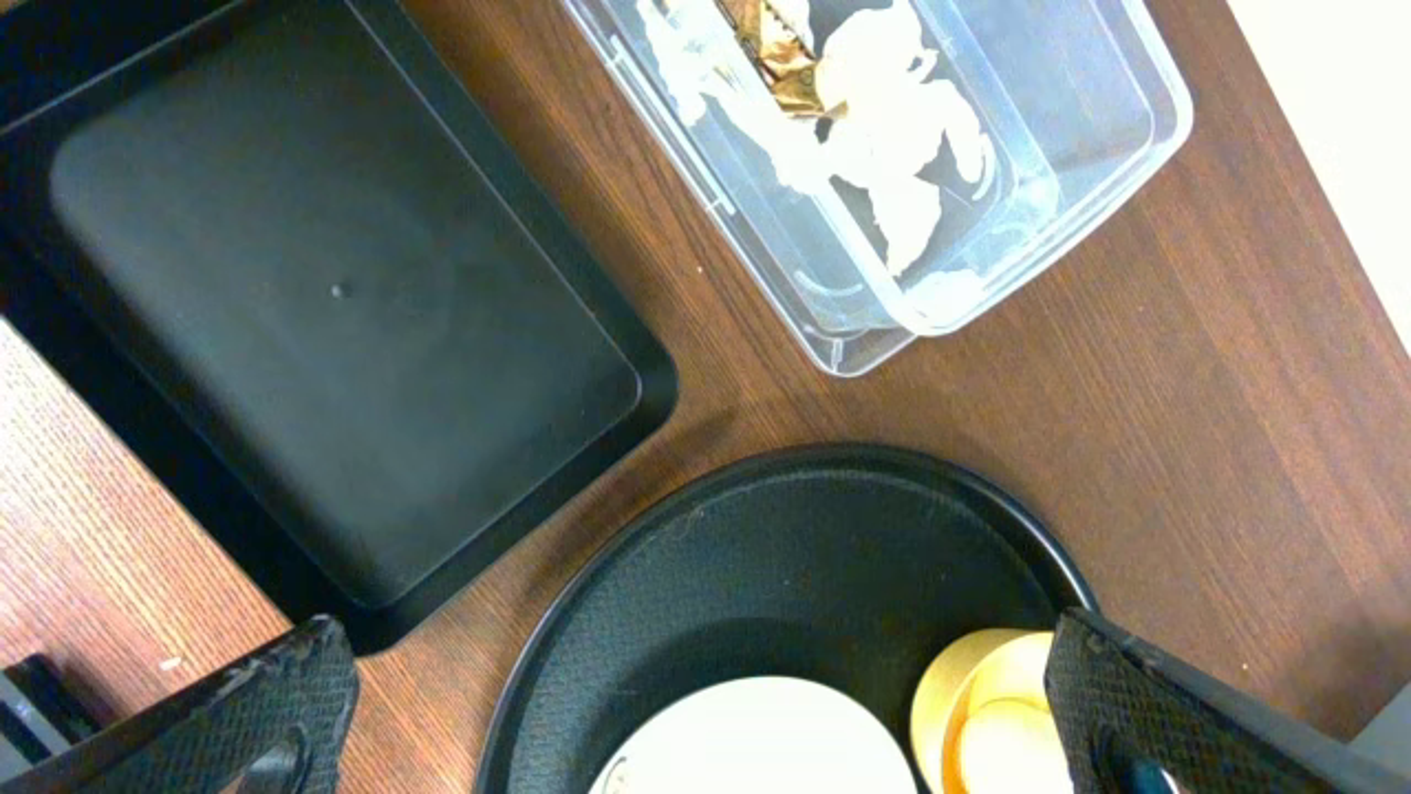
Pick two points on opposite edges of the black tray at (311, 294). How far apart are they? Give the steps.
Real span ≈ 20.1 cm
Edge pixels: (97, 412), (474, 104)
Span in the image = √((474 - 97)² + (412 - 104)²) = 487 px
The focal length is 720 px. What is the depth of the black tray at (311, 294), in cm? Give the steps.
Depth = focal length × real span / span in the image = 720 × 20.1 / 487 = 29.7 cm
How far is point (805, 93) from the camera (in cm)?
36.9
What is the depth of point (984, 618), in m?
0.403
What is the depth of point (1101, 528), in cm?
43.4
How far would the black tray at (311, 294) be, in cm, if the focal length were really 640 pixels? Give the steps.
Depth = focal length × real span / span in the image = 640 × 20.1 / 487 = 26.4 cm
